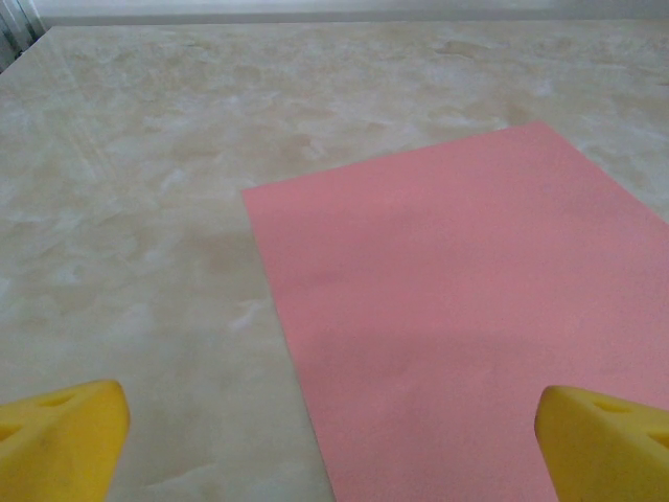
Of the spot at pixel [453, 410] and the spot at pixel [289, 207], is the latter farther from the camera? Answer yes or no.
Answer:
Yes.
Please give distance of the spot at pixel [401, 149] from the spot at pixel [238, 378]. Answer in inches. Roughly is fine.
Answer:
Approximately 6 inches.
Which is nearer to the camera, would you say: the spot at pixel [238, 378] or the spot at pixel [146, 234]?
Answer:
The spot at pixel [238, 378].
